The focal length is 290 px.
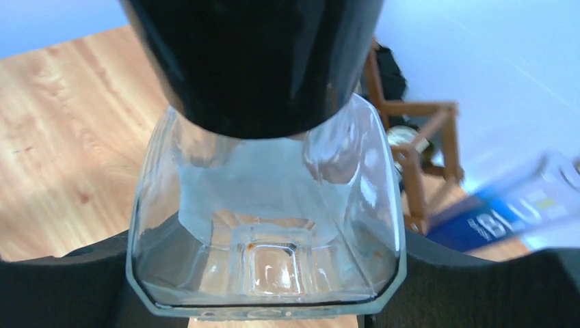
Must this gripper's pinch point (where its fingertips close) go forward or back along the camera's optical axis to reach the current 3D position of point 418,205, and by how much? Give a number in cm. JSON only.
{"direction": "forward", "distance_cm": 20.8}

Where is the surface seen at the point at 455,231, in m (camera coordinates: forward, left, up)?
(0.425, -0.244, -0.101)

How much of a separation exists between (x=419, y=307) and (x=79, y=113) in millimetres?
623

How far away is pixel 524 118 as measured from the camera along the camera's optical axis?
0.51m

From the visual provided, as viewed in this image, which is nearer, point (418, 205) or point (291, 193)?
point (291, 193)

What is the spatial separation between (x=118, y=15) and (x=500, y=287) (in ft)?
2.73

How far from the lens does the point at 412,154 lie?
0.32 meters

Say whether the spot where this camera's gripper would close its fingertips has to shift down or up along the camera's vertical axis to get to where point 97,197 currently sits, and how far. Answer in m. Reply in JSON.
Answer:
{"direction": "down", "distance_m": 0.036}

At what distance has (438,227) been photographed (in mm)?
454

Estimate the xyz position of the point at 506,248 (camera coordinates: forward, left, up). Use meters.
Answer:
(0.576, -0.434, -0.171)

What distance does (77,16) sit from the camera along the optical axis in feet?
2.02

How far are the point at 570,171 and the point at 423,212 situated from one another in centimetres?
14.7

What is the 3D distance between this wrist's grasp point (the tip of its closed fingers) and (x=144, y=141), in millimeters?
452

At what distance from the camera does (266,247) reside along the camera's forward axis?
8.0 cm

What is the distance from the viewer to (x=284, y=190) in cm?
8.5

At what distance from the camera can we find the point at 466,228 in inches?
15.98

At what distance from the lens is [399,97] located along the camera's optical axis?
1.998 ft

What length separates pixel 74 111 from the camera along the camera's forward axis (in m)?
0.52

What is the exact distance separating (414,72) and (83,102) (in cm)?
65.0

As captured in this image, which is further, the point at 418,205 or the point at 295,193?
the point at 418,205

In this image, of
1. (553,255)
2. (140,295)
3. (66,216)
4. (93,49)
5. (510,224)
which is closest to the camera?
(553,255)

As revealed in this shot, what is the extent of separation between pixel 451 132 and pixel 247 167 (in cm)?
38.1

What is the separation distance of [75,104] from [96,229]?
0.25 metres

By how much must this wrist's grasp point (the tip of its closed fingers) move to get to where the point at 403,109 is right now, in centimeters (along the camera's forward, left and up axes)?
(28.3, -17.7, 9.7)

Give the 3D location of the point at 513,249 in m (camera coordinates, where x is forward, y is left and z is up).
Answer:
(0.578, -0.450, -0.174)

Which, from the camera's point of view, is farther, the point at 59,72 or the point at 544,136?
the point at 59,72

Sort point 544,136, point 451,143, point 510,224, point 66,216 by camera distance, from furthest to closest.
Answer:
point 544,136 → point 66,216 → point 451,143 → point 510,224
